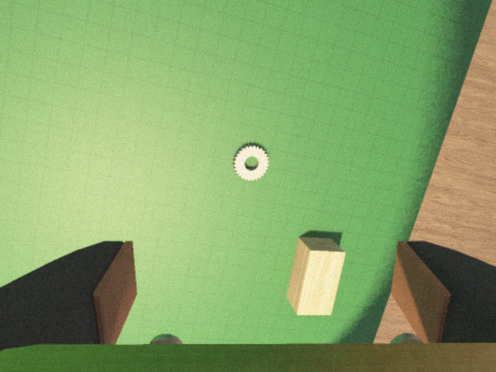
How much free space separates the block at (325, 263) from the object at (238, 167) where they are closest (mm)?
77 mm

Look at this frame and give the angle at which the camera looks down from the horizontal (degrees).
69°

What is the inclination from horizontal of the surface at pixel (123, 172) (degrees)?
0°

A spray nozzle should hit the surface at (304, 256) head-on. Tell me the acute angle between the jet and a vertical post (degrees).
89°

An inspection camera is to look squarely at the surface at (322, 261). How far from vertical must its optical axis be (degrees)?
0°

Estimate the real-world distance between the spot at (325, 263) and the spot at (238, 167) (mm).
121 mm

